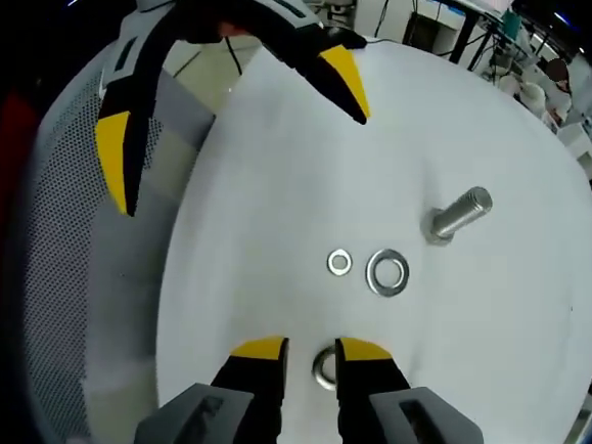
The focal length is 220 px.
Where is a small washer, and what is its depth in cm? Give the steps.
Pixel: (340, 262)
Opposite edges: (330, 253), (348, 271)
Apparent span = √((348 - 330)² + (271 - 253)²) = 25 px
Actual span ≈ 1.9 cm
Distance from the camera = focal length · actual span / apparent span = 220 · 1.9 / 25 = 16.7 cm
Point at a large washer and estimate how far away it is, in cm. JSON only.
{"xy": [322, 369], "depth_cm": 14.0}
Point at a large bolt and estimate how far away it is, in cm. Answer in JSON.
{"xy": [458, 215], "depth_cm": 12.0}
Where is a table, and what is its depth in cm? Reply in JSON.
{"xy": [275, 147], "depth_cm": 19.0}
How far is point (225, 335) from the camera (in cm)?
15.0
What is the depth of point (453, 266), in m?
0.155
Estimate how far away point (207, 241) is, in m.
0.170
